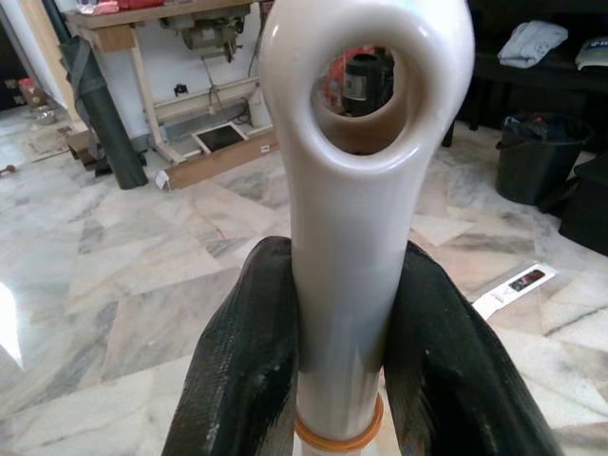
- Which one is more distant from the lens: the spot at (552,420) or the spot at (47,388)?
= spot at (47,388)
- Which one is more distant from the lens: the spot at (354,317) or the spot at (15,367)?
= spot at (15,367)
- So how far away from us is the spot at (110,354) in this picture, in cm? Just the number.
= 102.5
